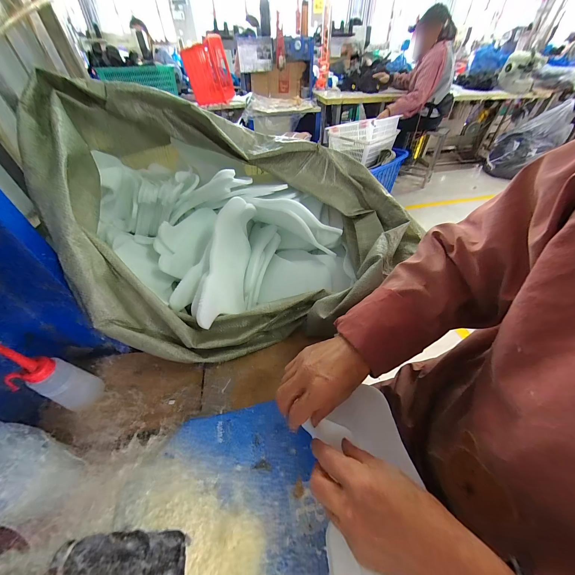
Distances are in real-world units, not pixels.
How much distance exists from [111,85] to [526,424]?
2.213 ft

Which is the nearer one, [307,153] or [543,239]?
[543,239]

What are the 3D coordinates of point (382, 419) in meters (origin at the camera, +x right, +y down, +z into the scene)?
(0.142, 0.198, 0.363)

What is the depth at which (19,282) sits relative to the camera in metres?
0.343

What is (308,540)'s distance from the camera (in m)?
0.275

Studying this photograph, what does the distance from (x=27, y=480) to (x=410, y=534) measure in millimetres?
377

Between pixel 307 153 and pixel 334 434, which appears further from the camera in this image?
pixel 307 153

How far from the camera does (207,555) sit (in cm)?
26.6

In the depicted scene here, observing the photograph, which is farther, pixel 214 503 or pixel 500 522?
pixel 214 503

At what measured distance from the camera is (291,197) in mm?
544

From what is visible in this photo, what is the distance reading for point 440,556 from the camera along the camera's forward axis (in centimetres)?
18.7

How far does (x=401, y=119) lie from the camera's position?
6.384 feet

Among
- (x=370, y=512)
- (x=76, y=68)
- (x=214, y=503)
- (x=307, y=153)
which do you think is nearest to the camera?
(x=370, y=512)

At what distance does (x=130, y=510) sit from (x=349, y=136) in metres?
2.084

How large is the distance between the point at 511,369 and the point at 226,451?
348 millimetres

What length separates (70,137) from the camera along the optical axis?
33.2 cm

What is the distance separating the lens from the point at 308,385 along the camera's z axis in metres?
0.288

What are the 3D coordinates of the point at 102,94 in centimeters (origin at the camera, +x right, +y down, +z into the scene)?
(-29.2, -30.5, 38.4)

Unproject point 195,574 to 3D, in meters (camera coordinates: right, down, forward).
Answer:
(-0.097, 0.303, 0.256)

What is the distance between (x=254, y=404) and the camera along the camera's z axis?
376 millimetres

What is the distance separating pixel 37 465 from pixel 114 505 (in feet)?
0.335

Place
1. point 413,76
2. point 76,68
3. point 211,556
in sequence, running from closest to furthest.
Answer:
point 211,556, point 76,68, point 413,76

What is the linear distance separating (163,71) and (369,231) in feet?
7.605
